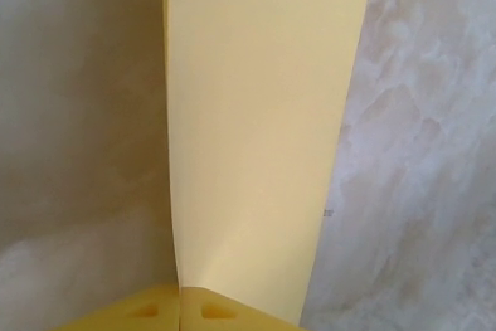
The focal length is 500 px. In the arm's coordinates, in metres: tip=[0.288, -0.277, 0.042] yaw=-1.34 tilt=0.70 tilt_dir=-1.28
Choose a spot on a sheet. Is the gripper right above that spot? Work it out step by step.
Sheet: at (267, 76)
Going straight down, the gripper lands at: (103, 243)
Gap right in the picture ≈ 0.046 m
Gap up in the picture ≈ 0.031 m
Picture right, in the arm's axes = (cos(yaw), sin(yaw)) = (cos(-1.34), sin(-1.34)) = (0.229, -0.973)
Picture up, in the arm's axes = (-sin(yaw), cos(yaw)) = (0.973, 0.229)
Move = gap right × picture right + gap up × picture up = 0.046 × (0.229, -0.973) + 0.031 × (0.973, 0.229) = (0.041, -0.038) m
Target = tip + move = (0.288, -0.277) + (0.041, -0.038) = (0.329, -0.315) m
Length of the move = √(0.041² + (-0.038)²) = 0.056 m
Lined up (within 0.02 m)? 0.056 ≥ 0.02, so no
